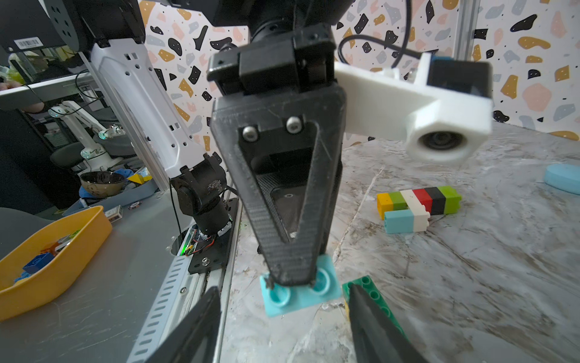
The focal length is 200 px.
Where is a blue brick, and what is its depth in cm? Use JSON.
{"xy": [399, 220], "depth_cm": 31.3}
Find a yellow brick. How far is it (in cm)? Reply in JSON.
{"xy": [383, 198], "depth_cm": 35.3}
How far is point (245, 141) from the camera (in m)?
0.10
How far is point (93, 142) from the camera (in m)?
1.01
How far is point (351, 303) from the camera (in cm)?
9.4
